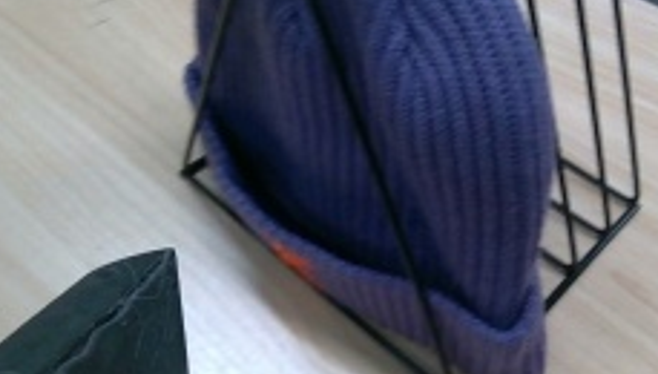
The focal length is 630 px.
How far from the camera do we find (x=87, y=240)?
320 millimetres

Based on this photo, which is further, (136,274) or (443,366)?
(443,366)

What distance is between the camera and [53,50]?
42.3 centimetres

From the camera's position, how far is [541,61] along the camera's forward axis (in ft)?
0.582

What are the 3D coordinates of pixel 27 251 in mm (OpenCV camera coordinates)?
(-144, 32, 317)

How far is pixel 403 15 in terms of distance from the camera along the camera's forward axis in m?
0.180

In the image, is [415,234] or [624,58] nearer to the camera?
[415,234]

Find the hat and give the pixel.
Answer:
[397, 76]

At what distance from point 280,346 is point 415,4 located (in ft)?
0.539

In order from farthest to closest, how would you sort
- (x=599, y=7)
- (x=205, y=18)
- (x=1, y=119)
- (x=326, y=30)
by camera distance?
(x=599, y=7)
(x=1, y=119)
(x=205, y=18)
(x=326, y=30)

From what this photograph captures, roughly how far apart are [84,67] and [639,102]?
34.6 centimetres

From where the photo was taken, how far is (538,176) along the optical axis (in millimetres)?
184

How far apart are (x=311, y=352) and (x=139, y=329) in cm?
20.4

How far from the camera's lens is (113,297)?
0.078m

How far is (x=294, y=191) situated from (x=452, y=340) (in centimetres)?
9.7

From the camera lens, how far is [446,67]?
0.581 ft

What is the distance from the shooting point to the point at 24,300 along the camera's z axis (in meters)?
0.298

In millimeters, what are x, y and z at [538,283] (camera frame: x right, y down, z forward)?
(78, 36, 222)
